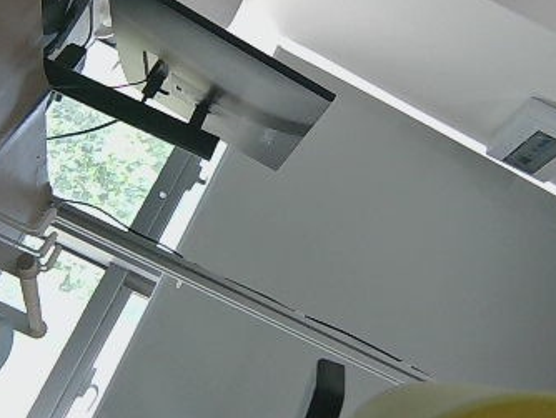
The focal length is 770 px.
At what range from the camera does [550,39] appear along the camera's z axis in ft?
7.444

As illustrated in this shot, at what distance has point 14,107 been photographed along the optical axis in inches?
36.81

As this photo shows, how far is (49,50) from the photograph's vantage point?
1153 mm

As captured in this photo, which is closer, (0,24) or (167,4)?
(0,24)

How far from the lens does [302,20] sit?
2639mm

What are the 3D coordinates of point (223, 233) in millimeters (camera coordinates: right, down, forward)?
(-181, 82, 2595)

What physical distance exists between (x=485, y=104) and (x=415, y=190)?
38.9 cm

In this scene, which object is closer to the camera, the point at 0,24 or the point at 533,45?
the point at 0,24

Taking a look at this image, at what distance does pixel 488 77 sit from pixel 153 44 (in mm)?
1717

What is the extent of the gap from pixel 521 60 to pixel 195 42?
1.677m

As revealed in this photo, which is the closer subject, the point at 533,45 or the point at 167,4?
the point at 167,4

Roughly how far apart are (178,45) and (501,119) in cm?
189.9

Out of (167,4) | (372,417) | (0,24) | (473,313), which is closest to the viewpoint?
(372,417)

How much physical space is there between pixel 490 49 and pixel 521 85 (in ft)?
0.601

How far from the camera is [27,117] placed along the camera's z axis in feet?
3.271

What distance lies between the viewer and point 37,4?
839 mm

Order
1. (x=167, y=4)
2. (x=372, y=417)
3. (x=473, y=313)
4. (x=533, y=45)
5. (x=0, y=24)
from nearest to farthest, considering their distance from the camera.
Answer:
(x=372, y=417), (x=0, y=24), (x=167, y=4), (x=533, y=45), (x=473, y=313)

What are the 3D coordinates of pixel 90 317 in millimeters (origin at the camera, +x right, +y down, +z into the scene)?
(-631, 363, 2637)

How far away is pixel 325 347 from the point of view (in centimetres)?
136.0

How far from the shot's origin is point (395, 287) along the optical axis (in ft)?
8.762

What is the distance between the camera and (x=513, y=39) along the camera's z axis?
232.7cm

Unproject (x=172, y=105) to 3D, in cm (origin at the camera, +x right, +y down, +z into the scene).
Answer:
(-18.1, -17.7, 131.7)

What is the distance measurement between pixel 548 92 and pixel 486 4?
1.335 ft
